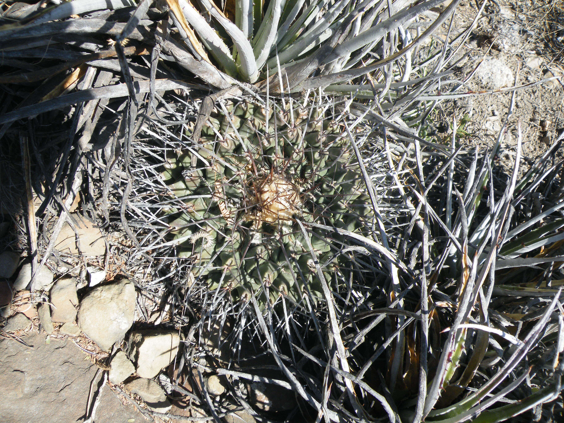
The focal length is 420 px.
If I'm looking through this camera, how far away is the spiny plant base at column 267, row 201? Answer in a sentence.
The depth is 0.34 meters.

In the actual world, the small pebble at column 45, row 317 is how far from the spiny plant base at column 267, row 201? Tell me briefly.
Around 0.23 meters.

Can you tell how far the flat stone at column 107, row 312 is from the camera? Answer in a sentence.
That's 0.39 meters.

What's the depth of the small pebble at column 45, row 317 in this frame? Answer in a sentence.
The camera is 0.38 meters from the small pebble at column 45, row 317.

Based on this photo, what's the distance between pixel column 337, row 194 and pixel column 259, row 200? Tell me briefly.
Around 0.07 meters.

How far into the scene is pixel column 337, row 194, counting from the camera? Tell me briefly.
0.35 meters.

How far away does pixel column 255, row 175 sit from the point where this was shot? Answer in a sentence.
It's 0.33 meters away.

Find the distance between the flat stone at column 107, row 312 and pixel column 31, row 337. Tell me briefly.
Looks like 0.07 meters.

